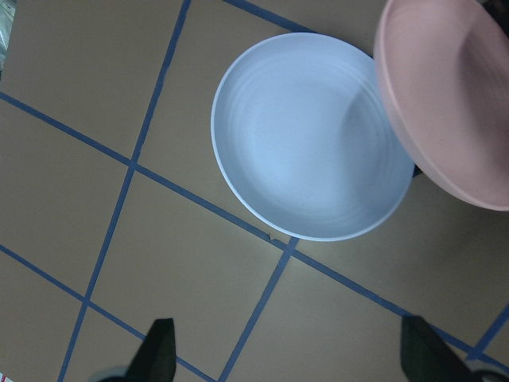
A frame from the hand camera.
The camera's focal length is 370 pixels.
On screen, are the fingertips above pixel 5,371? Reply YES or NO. YES
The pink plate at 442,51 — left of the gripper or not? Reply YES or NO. NO
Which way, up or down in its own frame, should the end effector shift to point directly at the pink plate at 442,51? up
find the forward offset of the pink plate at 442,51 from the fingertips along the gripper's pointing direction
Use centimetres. 17.4
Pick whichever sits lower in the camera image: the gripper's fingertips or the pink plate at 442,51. the gripper's fingertips
